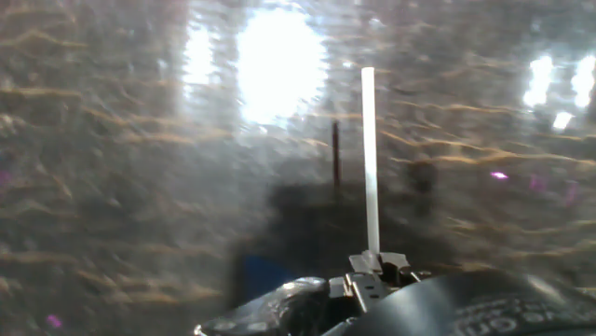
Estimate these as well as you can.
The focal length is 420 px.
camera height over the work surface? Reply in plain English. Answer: The camera is at 37.2 cm.
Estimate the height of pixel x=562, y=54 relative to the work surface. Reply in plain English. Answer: It's 0.0 cm up.
